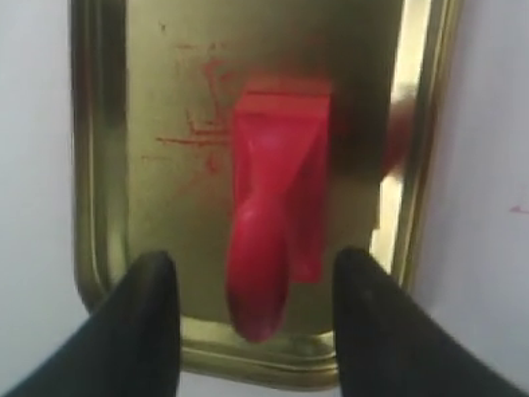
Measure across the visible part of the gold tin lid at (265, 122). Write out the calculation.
Physical size ≈ 9.1 cm
Opposite edges: (74, 122), (434, 122)
Size in pixels = 434 − 74 = 360 px
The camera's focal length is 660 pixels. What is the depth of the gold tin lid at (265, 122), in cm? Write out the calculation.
Distance from the camera = focal length × physical size / size in pixels = 660 × 9.1 / 360 = 16.7 cm
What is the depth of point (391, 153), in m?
0.160
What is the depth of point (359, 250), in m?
0.117
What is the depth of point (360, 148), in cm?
16.1
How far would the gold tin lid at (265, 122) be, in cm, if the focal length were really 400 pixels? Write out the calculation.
Distance from the camera = focal length × physical size / size in pixels = 400 × 9.1 / 360 = 10.1 cm
